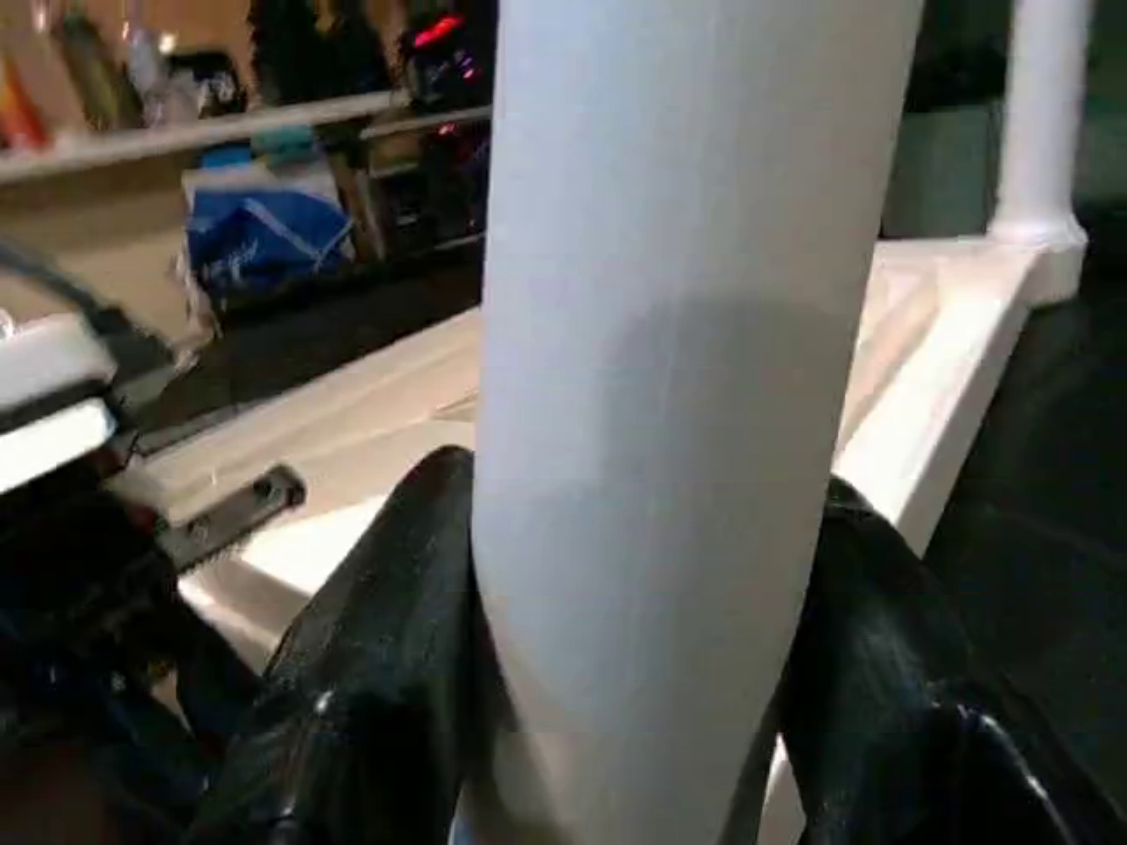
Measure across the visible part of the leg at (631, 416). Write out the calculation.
Actual span ~ 3.6 cm
Opposite edges: (481, 408), (836, 427)
Apparent span = sqrt((836 - 481)**2 + (427 - 408)**2) = 356 px
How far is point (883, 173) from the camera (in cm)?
6.0
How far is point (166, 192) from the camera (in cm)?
127.9
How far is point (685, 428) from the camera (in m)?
0.062
